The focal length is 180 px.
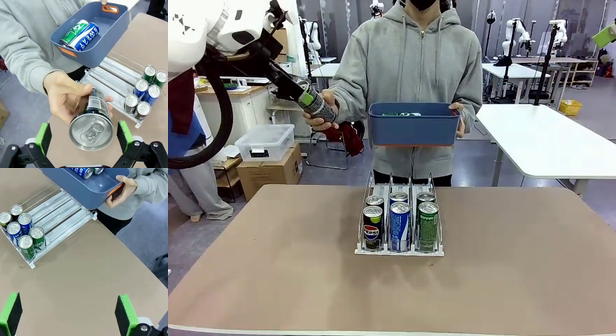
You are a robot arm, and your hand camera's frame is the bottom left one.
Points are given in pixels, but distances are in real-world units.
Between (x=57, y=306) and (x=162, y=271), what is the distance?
3.883ft

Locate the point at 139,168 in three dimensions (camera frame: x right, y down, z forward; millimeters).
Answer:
(211, -301, 583)

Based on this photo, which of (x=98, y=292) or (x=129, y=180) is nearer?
(x=129, y=180)

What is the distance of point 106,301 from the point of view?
691 mm

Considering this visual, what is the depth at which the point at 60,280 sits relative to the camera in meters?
0.698

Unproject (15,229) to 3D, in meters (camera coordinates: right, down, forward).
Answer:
(-0.244, -0.080, 0.598)

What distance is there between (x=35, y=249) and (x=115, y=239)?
360 mm

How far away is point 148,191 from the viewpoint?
57.1 cm

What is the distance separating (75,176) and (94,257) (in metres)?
0.342

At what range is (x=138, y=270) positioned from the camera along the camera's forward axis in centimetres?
76.1

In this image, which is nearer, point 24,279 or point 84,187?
point 84,187

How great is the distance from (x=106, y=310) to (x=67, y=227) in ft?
1.293

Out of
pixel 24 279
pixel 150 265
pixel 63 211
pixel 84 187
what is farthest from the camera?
pixel 150 265

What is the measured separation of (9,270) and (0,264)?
0.161 feet

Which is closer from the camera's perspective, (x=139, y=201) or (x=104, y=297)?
(x=104, y=297)

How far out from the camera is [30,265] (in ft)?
2.289

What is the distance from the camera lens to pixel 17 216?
0.657 meters

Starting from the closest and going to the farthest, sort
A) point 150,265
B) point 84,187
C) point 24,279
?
point 84,187 → point 24,279 → point 150,265

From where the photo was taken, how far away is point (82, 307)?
26.40 inches

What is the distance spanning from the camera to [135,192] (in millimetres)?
574

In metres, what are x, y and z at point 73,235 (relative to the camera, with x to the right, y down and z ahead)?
(-0.045, -0.074, 0.779)

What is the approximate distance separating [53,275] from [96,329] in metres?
0.272

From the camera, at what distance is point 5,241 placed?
0.724m
